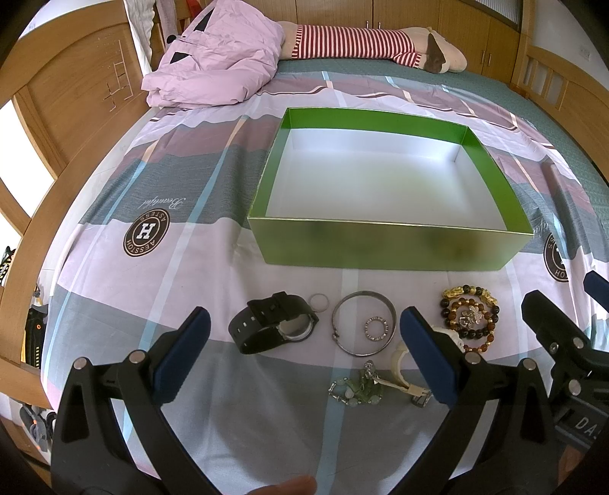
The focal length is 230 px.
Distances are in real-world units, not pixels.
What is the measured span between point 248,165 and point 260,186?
15.0cm

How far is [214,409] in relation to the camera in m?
0.154

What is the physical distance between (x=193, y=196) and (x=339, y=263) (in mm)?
227

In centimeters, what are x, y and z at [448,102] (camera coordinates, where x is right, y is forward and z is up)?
(39.6, 47.1, 38.3)

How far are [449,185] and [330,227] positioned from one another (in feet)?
0.764

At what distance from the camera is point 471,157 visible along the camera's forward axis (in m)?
0.259

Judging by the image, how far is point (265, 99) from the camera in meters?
0.488

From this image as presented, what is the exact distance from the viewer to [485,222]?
243 mm

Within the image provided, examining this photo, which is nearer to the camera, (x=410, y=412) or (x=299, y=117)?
(x=410, y=412)

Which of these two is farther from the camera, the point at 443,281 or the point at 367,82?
the point at 367,82

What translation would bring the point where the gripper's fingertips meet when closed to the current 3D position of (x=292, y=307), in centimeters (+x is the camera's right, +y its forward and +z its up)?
(-0.8, 2.8, -1.1)

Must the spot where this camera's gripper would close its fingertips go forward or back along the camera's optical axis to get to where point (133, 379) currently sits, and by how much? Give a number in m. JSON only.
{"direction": "back", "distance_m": 0.080}

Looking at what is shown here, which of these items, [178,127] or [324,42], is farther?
[324,42]

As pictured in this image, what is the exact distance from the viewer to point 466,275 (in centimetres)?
21.0

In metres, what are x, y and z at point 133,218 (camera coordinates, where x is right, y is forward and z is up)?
(-0.265, 0.291, 0.037)

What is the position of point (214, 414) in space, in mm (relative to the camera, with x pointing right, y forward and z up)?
(-78, 151, -149)

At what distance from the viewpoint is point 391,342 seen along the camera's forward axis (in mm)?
183

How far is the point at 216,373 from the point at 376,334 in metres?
0.147

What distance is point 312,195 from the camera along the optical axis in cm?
28.5

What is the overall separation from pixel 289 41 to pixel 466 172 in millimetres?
861

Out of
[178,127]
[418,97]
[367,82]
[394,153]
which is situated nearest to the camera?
[394,153]

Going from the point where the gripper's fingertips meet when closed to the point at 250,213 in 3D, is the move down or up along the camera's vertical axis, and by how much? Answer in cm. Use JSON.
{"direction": "up", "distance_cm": 5.8}

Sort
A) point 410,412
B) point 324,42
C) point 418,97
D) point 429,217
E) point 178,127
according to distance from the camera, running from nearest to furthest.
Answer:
point 410,412 < point 429,217 < point 178,127 < point 418,97 < point 324,42

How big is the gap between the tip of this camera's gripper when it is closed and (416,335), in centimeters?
6.5

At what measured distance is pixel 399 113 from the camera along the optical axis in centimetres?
27.7

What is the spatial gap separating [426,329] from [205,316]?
0.098 m

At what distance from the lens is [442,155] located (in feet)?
1.036
